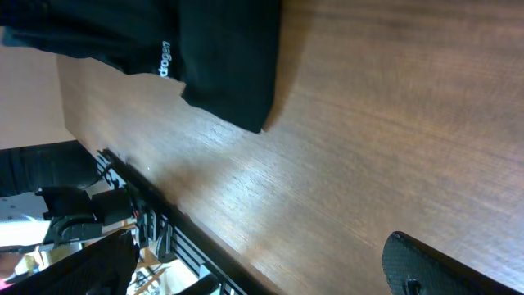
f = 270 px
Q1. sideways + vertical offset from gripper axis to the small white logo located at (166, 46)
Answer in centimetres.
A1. left: 11.3 centimetres; up: 4.9 centimetres

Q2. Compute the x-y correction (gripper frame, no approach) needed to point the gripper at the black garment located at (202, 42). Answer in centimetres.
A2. left: 6.1 centimetres; up: 5.6 centimetres

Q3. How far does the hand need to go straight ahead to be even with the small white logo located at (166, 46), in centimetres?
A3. about 26.6 centimetres

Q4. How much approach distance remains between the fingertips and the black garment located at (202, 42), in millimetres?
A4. about 224 millimetres

